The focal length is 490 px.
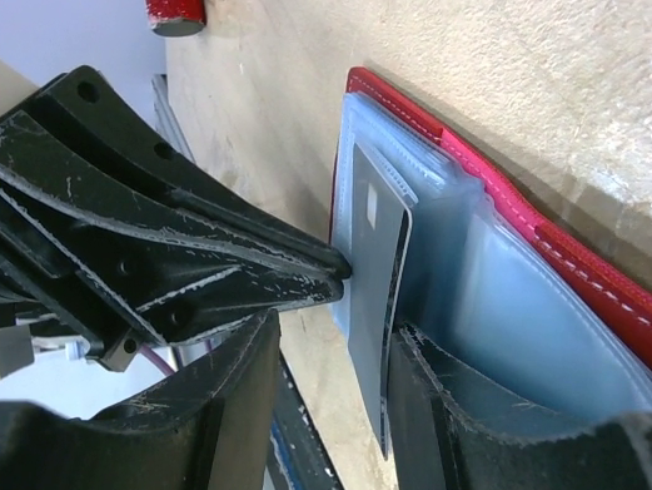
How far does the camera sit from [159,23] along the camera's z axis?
1.138ft

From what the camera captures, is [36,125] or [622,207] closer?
[622,207]

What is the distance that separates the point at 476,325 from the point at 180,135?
18.67 inches

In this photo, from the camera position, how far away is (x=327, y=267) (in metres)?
0.170

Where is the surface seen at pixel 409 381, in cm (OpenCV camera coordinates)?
(1.6, 2.6, 9.5)

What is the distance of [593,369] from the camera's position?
9.0 centimetres

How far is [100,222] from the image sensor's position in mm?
161

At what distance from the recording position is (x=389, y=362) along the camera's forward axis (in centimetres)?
12.7

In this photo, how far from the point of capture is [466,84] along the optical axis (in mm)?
126

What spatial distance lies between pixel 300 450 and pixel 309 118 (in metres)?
0.197

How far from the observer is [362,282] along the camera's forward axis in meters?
0.161

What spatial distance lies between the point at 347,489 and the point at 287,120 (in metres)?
0.187

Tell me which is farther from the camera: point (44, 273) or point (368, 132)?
point (44, 273)

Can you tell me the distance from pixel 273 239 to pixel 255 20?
5.97 inches

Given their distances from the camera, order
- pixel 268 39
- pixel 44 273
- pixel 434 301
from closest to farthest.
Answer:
pixel 434 301, pixel 44 273, pixel 268 39

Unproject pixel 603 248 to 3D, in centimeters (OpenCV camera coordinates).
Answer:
(5.5, 0.1, 9.7)

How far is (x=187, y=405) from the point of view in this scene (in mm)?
76

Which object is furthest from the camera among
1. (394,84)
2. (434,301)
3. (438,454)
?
(394,84)

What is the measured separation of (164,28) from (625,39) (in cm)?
33.8

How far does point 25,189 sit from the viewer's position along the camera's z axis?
0.154 meters

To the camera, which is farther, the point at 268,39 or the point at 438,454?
the point at 268,39

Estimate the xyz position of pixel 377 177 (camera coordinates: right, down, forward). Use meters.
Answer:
(0.014, -0.019, 0.137)

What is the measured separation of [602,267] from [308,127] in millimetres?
153
